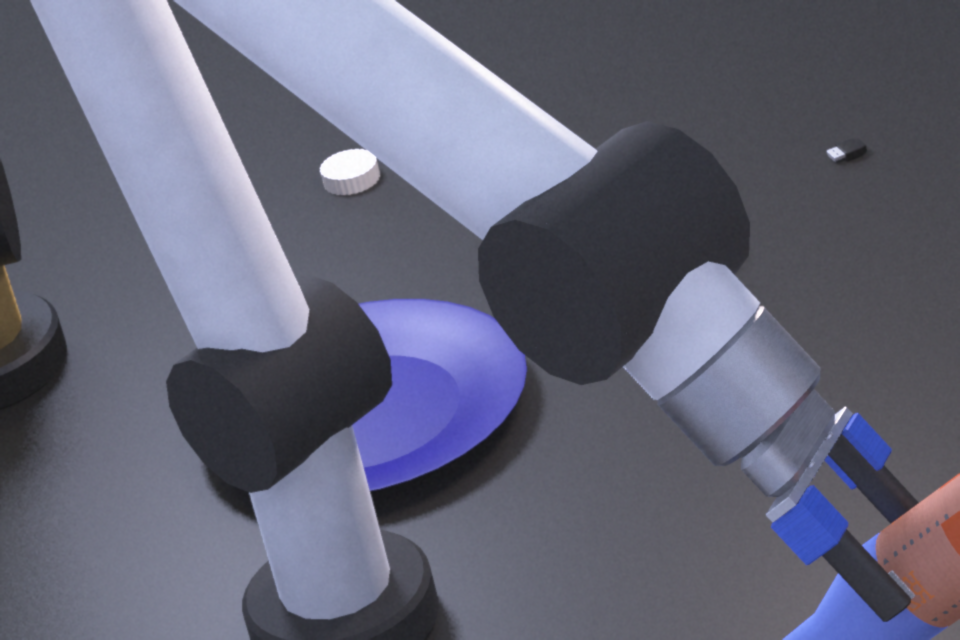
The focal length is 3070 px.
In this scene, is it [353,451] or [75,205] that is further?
[75,205]

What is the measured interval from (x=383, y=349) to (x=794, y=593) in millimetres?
310

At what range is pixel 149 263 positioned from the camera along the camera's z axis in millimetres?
2480

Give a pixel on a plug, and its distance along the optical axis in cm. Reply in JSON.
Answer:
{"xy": [848, 150], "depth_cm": 240.2}

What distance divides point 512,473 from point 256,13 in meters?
0.58

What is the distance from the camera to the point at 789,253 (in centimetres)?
231.0

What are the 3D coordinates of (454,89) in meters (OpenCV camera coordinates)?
(-0.013, -0.120, 1.600)

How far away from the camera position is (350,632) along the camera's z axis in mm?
1968

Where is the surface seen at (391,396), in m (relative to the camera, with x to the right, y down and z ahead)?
(-0.065, 0.056, 2.244)

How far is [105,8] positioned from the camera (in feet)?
5.92

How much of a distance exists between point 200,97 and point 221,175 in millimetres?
49

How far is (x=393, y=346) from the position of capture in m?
2.29

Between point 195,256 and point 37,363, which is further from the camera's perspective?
point 37,363

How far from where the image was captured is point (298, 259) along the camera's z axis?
244.1 centimetres

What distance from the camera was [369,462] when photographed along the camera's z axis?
2.18m

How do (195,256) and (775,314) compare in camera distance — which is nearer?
(195,256)

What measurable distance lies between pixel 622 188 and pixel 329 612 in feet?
1.74

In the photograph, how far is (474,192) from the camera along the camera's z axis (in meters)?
1.58
